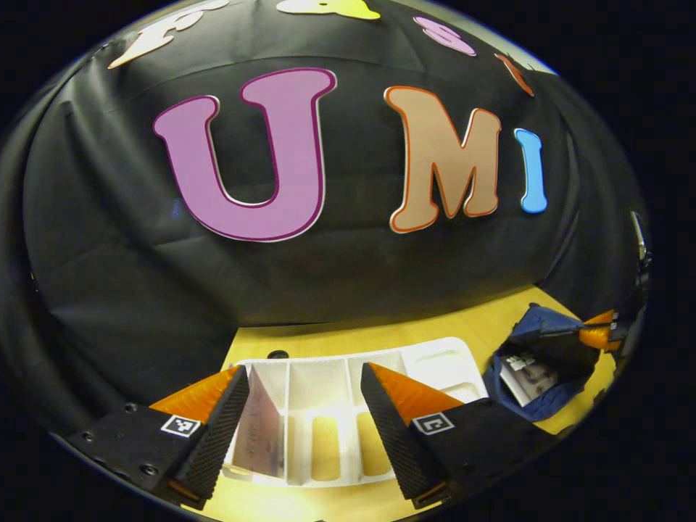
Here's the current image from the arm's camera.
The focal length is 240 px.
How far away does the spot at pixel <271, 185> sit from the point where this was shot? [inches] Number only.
13.0
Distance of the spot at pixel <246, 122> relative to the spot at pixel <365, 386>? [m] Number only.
0.392
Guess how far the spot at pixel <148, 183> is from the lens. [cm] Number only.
27.6
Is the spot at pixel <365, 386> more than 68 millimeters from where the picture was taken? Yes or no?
Yes
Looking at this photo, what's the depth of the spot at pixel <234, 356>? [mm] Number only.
482
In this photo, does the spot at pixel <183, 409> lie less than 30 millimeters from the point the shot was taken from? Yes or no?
No
